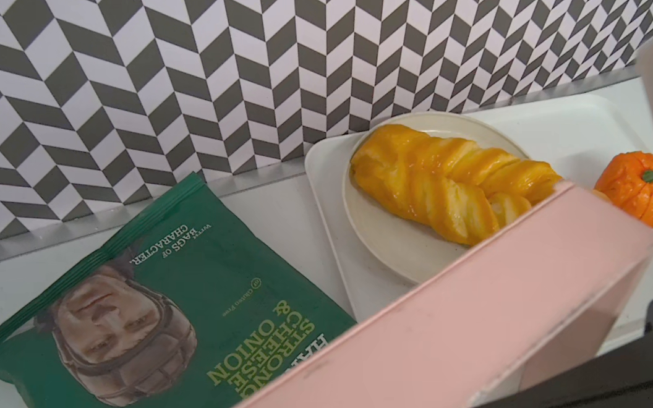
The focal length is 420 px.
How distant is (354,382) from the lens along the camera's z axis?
0.09 metres

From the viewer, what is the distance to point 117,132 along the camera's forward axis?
14.25 inches

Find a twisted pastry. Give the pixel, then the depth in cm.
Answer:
(451,182), 36.5 cm

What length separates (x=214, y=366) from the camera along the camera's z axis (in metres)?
0.30

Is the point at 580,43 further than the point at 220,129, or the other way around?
the point at 580,43

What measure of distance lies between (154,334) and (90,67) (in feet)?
0.59

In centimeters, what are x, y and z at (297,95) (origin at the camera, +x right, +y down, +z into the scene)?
(-2.2, -8.7, 39.8)

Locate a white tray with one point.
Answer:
[585,123]

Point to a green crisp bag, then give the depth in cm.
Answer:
[167, 336], 31.4 cm

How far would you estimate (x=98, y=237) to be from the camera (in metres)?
0.39

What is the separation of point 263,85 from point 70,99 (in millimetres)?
139

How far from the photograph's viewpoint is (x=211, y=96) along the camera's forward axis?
1.211ft

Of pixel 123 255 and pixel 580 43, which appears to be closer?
pixel 123 255

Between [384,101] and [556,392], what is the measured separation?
1.235ft

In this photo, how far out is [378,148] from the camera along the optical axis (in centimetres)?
40.0

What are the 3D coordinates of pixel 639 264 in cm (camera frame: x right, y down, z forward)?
(8.4, 1.5, 10.1)

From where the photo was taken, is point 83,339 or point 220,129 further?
point 220,129

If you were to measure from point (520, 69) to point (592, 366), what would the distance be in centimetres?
45.8

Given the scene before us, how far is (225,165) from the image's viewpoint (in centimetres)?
42.1

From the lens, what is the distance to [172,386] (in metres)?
0.29
